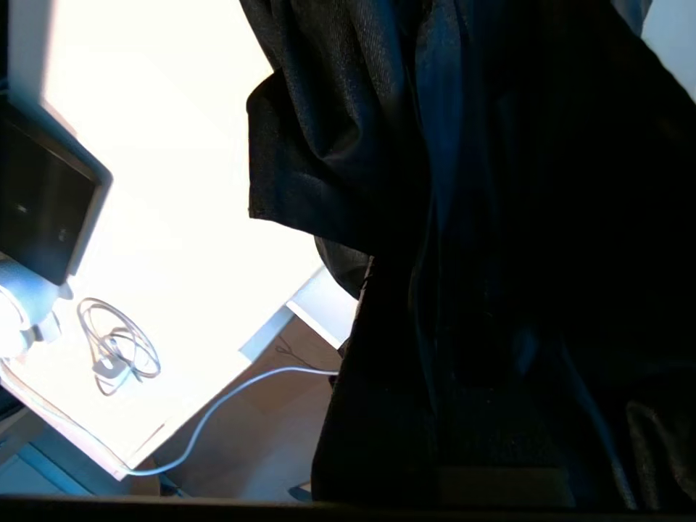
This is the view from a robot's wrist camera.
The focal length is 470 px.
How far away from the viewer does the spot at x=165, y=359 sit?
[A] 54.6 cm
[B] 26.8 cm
A
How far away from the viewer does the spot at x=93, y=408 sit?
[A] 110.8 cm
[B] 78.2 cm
B
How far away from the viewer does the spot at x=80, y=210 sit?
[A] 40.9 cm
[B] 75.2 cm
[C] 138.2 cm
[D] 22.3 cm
A
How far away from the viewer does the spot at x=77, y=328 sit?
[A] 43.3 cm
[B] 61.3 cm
B
